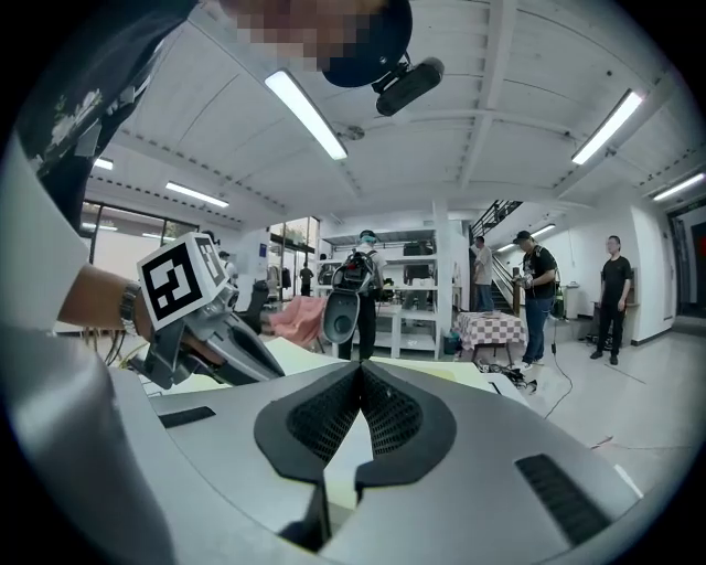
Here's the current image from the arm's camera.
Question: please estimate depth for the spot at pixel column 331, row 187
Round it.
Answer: 287 centimetres.

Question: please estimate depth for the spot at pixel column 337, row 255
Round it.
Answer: 330 centimetres.

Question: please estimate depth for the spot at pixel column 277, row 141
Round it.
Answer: 165 centimetres.

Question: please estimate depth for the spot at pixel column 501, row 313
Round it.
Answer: 169 centimetres.

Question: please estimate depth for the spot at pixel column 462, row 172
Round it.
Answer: 207 centimetres.

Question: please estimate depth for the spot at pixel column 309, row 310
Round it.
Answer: 244 centimetres.

